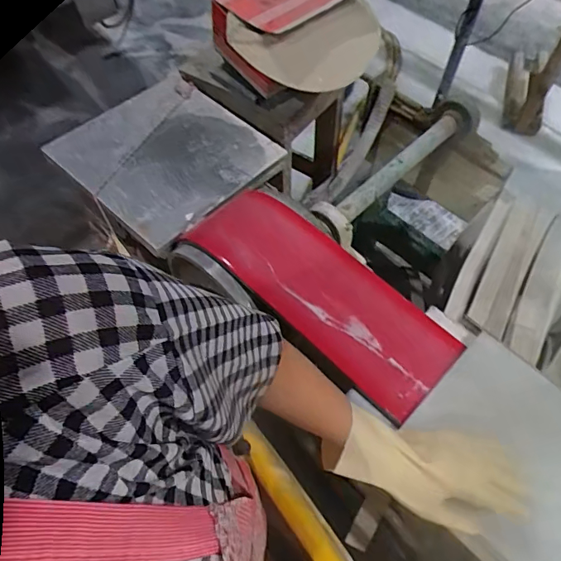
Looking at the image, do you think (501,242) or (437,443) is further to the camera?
(501,242)

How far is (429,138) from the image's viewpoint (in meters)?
1.013

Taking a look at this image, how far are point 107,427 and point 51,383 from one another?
0.035 metres

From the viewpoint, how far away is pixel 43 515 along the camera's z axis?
0.170 metres

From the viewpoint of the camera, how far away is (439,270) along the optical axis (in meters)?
1.347

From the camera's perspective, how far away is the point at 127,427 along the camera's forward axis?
0.207m

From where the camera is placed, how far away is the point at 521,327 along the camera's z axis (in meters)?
0.900

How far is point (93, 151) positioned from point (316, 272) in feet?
1.518

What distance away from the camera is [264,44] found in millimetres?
878

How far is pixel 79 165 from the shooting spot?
81.5 cm

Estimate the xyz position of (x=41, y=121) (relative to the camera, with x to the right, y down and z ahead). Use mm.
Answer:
(-946, -631, 1879)

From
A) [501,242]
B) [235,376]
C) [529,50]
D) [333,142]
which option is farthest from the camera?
[529,50]

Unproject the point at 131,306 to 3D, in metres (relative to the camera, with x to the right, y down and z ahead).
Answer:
(-0.065, 0.011, 0.207)

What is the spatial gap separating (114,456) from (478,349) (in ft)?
1.688

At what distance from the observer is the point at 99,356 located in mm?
191

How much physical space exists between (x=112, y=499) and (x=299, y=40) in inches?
33.82

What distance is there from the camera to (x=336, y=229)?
33.25 inches

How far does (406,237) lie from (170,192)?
2.766 feet

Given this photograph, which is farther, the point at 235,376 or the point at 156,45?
the point at 156,45

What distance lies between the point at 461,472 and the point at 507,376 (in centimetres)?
16.8

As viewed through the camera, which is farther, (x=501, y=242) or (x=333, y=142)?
(x=333, y=142)

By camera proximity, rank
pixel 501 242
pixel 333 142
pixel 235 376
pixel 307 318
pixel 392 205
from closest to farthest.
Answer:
pixel 235 376 → pixel 307 318 → pixel 501 242 → pixel 333 142 → pixel 392 205

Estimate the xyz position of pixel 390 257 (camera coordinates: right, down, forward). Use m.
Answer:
(0.360, -0.075, 1.555)
